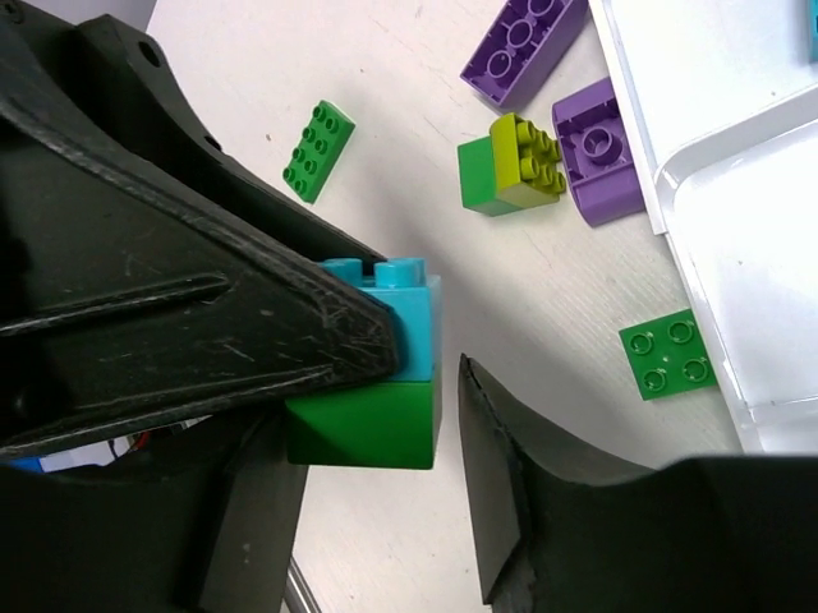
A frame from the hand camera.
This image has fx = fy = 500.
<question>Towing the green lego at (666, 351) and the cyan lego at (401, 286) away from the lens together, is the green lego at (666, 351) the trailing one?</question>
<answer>No.</answer>
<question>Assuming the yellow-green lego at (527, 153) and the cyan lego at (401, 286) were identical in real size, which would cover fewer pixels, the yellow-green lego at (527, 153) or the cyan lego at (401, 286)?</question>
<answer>The yellow-green lego.</answer>
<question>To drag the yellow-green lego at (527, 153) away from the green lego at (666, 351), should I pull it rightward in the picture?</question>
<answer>No.</answer>
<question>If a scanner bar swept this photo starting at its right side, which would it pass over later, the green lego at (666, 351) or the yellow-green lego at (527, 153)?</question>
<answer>The yellow-green lego.</answer>
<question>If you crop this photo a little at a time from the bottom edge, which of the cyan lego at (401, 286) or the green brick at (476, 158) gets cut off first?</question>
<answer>The cyan lego.</answer>
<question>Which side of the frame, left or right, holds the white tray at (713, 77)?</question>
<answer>Right.</answer>
